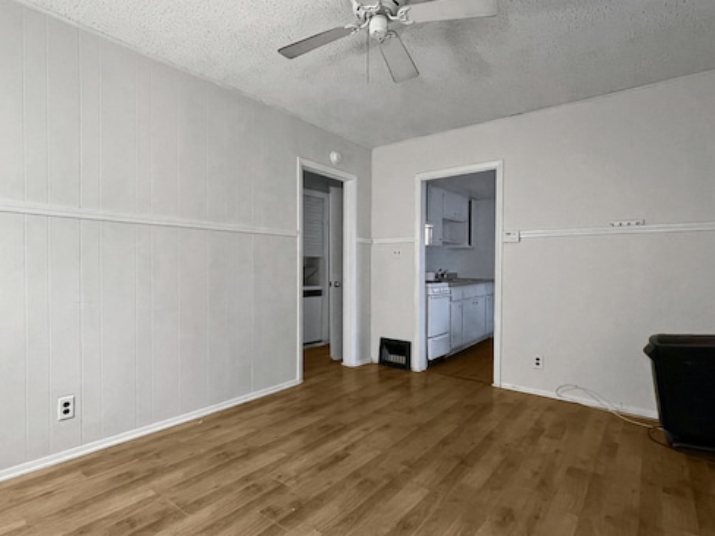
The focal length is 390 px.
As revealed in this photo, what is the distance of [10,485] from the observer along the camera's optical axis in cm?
186

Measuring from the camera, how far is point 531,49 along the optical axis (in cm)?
272

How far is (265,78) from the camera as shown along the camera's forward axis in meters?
3.03

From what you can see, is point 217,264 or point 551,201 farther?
point 551,201

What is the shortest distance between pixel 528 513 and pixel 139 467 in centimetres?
204

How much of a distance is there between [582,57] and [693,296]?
1880 mm

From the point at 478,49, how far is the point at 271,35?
1.33 meters

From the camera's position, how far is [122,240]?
2458 millimetres

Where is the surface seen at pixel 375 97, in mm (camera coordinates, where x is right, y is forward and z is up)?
(133, 3398, 1417)

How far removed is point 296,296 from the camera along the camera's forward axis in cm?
376

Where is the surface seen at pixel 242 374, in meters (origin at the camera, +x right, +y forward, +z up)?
(-0.98, 3.20, -0.90)

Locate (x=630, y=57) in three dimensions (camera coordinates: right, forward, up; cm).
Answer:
(181, 286, 139)

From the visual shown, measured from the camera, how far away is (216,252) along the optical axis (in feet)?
9.93

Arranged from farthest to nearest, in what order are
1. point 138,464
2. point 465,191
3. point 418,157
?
point 465,191 → point 418,157 → point 138,464

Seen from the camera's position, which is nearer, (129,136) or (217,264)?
(129,136)

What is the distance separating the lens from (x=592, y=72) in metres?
3.05

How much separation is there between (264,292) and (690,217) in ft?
10.9

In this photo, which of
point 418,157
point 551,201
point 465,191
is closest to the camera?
point 551,201

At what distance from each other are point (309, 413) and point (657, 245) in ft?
9.70

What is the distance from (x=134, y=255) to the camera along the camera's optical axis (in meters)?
2.51

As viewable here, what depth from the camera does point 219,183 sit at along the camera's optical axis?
3.07 metres

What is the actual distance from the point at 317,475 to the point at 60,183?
2.22m
